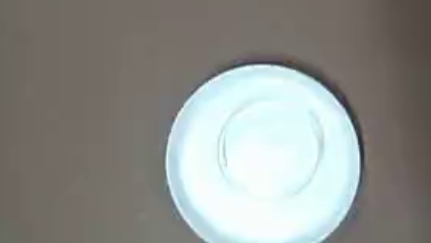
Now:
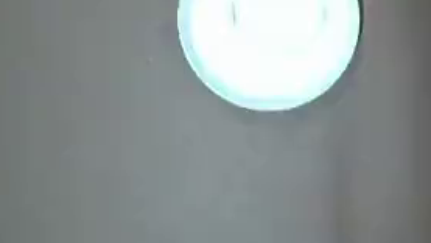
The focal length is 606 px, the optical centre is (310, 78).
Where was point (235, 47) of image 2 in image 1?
[231, 194]
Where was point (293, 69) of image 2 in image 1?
[295, 211]
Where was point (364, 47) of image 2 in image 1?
[368, 183]
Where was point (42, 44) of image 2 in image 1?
[28, 210]
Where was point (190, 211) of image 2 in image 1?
out of view
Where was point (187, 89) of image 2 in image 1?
out of view
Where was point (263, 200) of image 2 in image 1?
out of view
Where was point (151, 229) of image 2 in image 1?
out of view
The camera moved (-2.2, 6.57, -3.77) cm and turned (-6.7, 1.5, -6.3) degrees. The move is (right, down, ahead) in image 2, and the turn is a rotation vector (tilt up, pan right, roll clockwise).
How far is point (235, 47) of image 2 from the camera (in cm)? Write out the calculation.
Match in image 1: (231, 194)
Lens distortion: small
Corrected for the turn = (231, 194) rotated by (6.7, -1.5, 6.3) degrees = (208, 112)
Parallax in y = 112 − 47 = 65 px
Pixels from centre = 112 − 78 = 34 px
Depth = (focal length × move down − pixels from centre × move ahead) / parallax = (606 × 6.57 − 34 × (-3.77)) / 65 = (3981.42 − (-128.18)) / 65 = 4109.6 / 65 = 63.2 cm
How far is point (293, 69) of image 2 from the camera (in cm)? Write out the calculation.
Match in image 1: (295, 211)
Lens distortion: small
Corrected for the turn = (295, 211) rotated by (6.7, -1.5, 6.3) degrees = (269, 135)
Parallax in y = 135 − 69 = 66 px
Pixels from centre = 135 − 78 = 57 px
Depth = (focal length × move down − pixels from centre × move ahead) / parallax = (606 × 6.57 − 57 × (-3.77)) / 66 = (3981.42 − (-214.89)) / 66 = 4196.31 / 66 = 63.6 cm
